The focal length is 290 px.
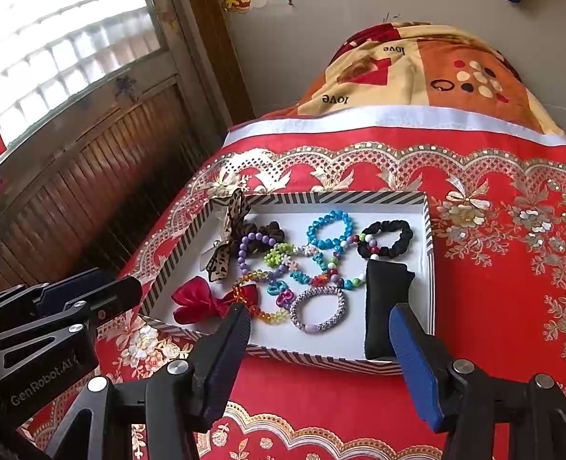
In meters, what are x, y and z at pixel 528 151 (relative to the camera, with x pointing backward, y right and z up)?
(-0.337, 0.395, 0.133)

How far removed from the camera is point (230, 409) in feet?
0.795

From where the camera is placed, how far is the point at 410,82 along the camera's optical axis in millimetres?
471

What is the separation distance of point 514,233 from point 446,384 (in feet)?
1.087

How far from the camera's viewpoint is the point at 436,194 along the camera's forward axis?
0.377 m

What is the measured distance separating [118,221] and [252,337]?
456 mm

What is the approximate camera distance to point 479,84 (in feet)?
1.390

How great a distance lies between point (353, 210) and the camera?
1.280 feet

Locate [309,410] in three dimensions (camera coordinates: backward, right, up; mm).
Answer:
(-224, 20, -161)

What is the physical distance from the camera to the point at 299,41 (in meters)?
0.703

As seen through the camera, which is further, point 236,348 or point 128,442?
point 236,348

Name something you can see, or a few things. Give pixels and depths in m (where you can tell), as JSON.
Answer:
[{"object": "blue bead bracelet", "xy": [312, 231]}, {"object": "black pouch", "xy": [381, 306], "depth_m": 0.246}, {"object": "red bow", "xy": [195, 302], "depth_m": 0.318}, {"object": "silver bracelet", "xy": [317, 309]}]

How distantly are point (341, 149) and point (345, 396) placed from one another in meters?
0.379

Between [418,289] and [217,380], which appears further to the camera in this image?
[418,289]

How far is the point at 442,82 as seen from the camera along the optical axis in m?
0.471

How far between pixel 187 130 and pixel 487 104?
72.1cm

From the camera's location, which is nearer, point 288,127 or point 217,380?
point 217,380

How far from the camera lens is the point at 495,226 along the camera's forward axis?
304 millimetres
